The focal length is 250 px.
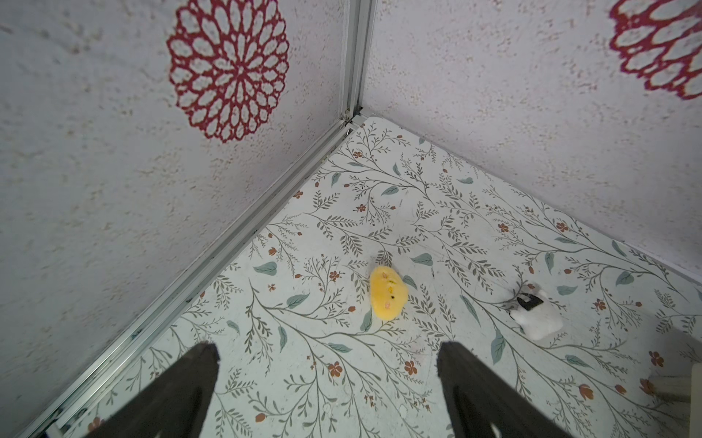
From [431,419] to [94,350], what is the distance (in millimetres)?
430

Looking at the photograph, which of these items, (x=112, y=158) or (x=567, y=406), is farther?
(x=567, y=406)

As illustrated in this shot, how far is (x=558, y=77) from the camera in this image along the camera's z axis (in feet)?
1.08

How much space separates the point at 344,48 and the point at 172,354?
1.684ft

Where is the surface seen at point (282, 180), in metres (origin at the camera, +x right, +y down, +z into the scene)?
(-0.099, -0.066, 0.475)

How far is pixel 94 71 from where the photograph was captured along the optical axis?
19.4 cm

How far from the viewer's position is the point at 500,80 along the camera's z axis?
368 millimetres

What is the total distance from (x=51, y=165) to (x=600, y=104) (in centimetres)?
59.9

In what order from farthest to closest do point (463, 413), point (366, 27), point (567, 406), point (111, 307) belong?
point (366, 27) → point (111, 307) → point (567, 406) → point (463, 413)

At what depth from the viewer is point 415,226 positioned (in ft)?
1.25

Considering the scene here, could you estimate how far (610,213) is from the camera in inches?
15.30

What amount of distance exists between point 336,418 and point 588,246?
0.43 m

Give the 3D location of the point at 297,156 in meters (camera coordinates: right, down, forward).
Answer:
(-0.076, -0.114, 0.499)

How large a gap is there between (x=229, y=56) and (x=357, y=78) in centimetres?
28.1

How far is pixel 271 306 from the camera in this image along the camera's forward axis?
0.32 meters

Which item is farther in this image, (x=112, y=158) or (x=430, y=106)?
(x=430, y=106)

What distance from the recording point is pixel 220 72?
0.919 ft

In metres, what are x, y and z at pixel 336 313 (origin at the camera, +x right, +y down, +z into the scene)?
(0.002, 0.118, 0.318)

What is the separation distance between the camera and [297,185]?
43.5cm

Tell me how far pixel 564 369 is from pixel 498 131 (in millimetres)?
330

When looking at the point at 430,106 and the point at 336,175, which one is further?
the point at 430,106

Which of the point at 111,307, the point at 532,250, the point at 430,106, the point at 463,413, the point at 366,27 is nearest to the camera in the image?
the point at 463,413

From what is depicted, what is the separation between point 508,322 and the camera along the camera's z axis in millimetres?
316
